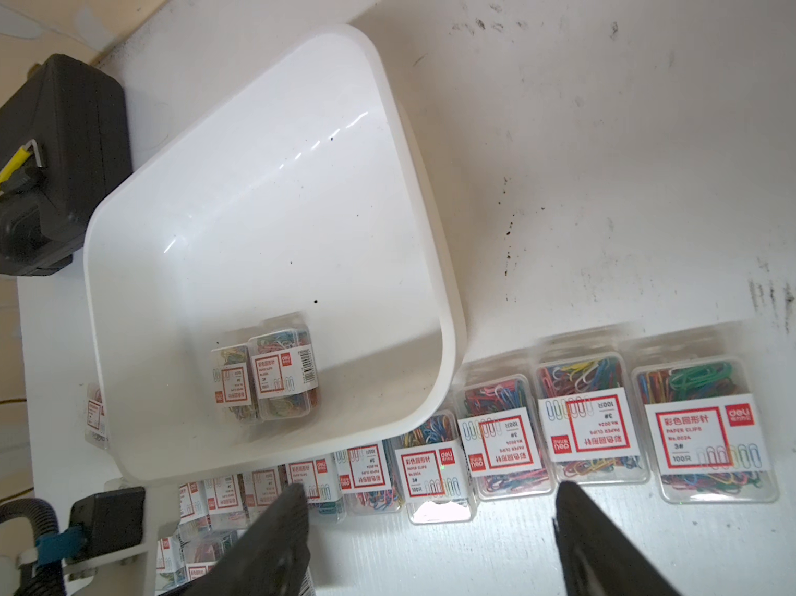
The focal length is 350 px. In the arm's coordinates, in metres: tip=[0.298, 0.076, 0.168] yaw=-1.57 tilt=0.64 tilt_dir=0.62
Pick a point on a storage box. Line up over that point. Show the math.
Storage box: at (253, 216)
Going straight down, the gripper lands at: (515, 402)
Error right in the image ≈ -0.251 m
Error up in the image ≈ 0.141 m
Image right, in the arm's axes = (cos(yaw), sin(yaw)) = (cos(-1.57), sin(-1.57)) = (0.001, -1.000)
Image up, in the arm's axes = (-sin(yaw), cos(yaw)) = (1.000, 0.001)
Move = error right * image right + error up * image up = -0.251 * (0.001, -1.000) + 0.141 * (1.000, 0.001) = (0.141, 0.251) m
Goal = tip + move = (0.298, 0.076) + (0.141, 0.251) = (0.439, 0.327) m
Distance to move = sqrt(0.141^2 + 0.251^2) = 0.288 m
Lined up already (within 0.02 m)? 0.288 >= 0.02, so no
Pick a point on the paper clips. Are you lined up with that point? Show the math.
Paper clips: at (595, 422)
Going straight down, the gripper lands at: (515, 402)
Error right in the image ≈ 0.046 m
Error up in the image ≈ -0.006 m
Image right, in the arm's axes = (cos(yaw), sin(yaw)) = (cos(-1.57), sin(-1.57)) = (0.001, -1.000)
Image up, in the arm's axes = (-sin(yaw), cos(yaw)) = (1.000, 0.001)
Move = error right * image right + error up * image up = 0.046 * (0.001, -1.000) + (-0.006) * (1.000, 0.001) = (-0.006, -0.046) m
Goal = tip + move = (0.298, 0.076) + (-0.006, -0.046) = (0.292, 0.030) m
Distance to move = sqrt((-0.006)^2 + (-0.046)^2) = 0.046 m
Lined up (within 0.02 m)? 0.046 >= 0.02, so no
